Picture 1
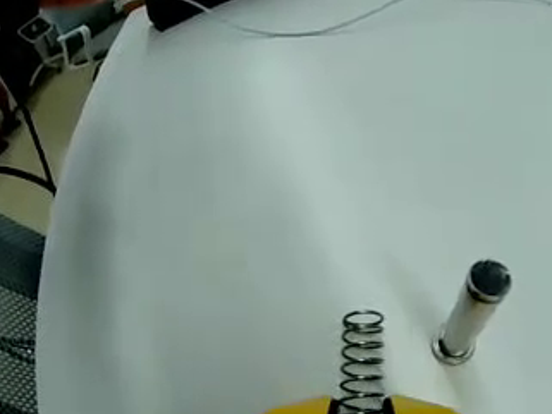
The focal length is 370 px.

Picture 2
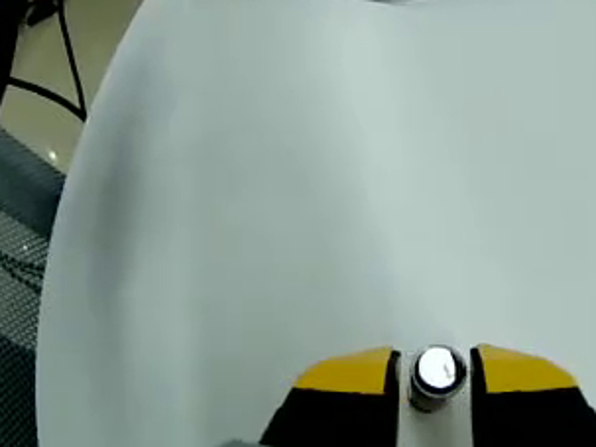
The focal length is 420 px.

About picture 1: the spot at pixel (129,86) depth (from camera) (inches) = 13.1
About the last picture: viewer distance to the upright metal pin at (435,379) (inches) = 4.0
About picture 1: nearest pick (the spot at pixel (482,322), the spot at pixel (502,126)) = spot at pixel (482,322)
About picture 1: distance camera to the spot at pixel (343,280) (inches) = 5.8
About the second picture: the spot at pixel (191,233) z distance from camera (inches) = 8.3
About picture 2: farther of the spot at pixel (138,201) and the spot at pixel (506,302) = spot at pixel (138,201)
